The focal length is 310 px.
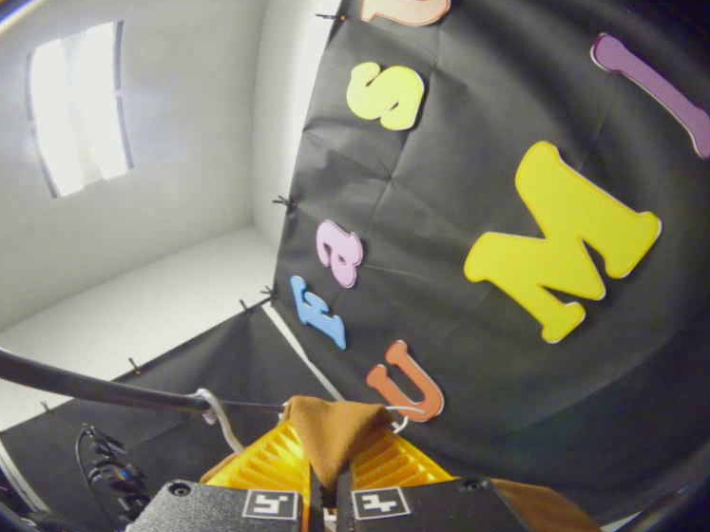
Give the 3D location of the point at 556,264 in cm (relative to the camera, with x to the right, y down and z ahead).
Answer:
(36.1, -0.9, 45.8)

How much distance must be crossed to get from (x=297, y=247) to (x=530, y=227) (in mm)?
855

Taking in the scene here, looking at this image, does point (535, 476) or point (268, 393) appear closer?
point (535, 476)

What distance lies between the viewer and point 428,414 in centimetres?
77.1

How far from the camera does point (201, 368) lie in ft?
3.749

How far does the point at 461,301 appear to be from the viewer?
639 millimetres

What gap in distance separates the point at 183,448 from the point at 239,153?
7.296 feet

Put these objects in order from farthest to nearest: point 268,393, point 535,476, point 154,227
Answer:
point 154,227 > point 268,393 > point 535,476

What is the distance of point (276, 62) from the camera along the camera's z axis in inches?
56.63

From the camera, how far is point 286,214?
1.153 metres

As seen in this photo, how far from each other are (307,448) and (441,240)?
0.619 m

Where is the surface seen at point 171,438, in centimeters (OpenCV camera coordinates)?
(-77.0, 83.4, 92.6)

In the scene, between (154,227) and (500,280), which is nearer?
(500,280)

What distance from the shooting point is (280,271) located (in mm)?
1296

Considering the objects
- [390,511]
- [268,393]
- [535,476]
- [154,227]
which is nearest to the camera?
[390,511]

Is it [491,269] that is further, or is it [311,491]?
[491,269]

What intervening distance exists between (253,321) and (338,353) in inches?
20.25

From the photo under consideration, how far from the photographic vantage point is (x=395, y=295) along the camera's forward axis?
0.799 metres

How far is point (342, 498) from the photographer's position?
2.54 inches

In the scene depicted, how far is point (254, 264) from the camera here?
238.3 cm

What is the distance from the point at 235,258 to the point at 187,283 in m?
0.468

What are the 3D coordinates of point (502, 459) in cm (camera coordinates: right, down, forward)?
(42.0, 57.6, 59.3)

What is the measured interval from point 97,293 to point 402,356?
248.6 cm
